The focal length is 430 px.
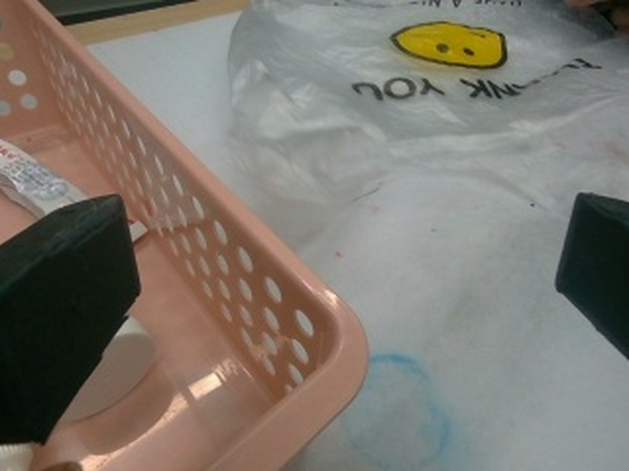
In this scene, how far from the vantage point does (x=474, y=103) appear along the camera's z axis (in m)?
0.347

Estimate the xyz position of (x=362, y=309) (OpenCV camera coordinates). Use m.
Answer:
(0.024, 0.037, 0.212)

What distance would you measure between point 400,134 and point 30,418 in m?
0.290

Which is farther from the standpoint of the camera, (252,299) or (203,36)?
(203,36)

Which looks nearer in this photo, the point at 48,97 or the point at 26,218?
the point at 26,218

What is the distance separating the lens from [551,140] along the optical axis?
0.321m

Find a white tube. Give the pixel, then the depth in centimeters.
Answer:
(16, 177), 23.1 centimeters

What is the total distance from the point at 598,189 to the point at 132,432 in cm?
31.0

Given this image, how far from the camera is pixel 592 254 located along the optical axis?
7.2cm

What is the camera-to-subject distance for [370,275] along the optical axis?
226 millimetres

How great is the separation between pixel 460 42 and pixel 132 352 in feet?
1.356

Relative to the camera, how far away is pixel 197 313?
0.659 ft

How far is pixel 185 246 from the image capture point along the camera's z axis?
0.185 metres

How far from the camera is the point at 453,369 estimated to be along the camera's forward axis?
0.630ft

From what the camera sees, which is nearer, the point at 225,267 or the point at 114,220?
the point at 114,220

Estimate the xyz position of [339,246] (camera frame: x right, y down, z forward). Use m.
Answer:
(0.014, 0.006, 0.239)

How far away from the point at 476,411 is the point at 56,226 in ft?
0.571

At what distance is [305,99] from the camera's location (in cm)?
33.2
